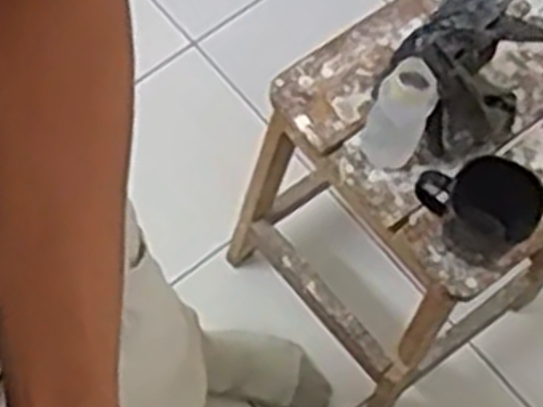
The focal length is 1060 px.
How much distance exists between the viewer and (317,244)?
162.4 cm

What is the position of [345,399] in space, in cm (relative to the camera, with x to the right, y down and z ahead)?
(10.4, 27.7, 150.0)

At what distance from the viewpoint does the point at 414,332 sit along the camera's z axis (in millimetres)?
1150

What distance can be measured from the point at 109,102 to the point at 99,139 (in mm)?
17

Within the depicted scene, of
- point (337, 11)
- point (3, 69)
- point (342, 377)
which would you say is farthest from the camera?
point (337, 11)

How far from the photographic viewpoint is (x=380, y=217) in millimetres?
1064

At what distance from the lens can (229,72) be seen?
170.3cm

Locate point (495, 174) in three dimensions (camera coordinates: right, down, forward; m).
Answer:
(0.209, -0.027, 1.014)

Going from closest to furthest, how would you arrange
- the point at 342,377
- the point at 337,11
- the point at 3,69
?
1. the point at 3,69
2. the point at 342,377
3. the point at 337,11

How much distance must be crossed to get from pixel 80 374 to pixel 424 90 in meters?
0.614

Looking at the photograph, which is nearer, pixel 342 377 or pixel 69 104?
pixel 69 104

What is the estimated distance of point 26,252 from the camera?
43.1 cm

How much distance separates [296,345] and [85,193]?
1.112 m

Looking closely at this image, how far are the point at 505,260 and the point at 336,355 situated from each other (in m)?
0.500

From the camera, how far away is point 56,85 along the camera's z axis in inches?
17.25

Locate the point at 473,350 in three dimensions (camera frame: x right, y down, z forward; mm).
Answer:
(288, 211, 1541)

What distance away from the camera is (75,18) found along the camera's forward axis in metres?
0.442

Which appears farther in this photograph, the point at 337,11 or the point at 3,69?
the point at 337,11

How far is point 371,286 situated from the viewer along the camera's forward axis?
156.9cm

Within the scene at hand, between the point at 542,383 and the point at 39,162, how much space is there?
1231mm

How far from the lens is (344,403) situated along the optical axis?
149.6 cm

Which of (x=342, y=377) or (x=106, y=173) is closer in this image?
(x=106, y=173)

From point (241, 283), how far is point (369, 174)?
1.799 ft
